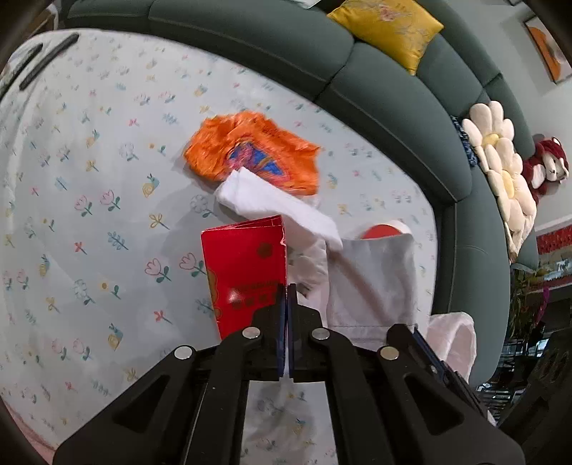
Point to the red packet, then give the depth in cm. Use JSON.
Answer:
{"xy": [247, 272], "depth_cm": 12.9}

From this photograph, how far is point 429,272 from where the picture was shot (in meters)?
0.296

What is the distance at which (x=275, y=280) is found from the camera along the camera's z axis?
5.11 inches

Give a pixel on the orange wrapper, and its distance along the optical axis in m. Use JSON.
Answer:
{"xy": [250, 154], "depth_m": 0.199}

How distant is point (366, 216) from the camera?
262mm

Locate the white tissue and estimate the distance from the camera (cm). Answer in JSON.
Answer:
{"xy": [282, 207], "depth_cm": 16.4}

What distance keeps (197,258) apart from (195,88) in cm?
20.3

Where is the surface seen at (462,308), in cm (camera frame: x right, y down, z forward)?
(56.4, 24.3, 50.6)

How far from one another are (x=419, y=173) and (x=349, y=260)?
0.723m

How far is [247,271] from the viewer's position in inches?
5.06

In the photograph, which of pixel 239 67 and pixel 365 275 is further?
pixel 239 67

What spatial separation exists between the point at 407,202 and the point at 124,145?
38.4cm

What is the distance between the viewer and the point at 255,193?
16.2 cm

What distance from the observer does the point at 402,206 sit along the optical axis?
30.1cm

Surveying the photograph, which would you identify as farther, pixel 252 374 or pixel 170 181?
pixel 170 181

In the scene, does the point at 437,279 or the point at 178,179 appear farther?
the point at 437,279

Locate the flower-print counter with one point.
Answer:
[89, 222]

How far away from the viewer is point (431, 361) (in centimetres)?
10.2

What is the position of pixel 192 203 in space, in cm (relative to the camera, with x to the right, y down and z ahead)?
(-8.3, -2.5, 18.2)

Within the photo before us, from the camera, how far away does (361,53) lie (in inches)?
21.61

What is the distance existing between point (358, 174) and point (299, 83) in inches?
18.68
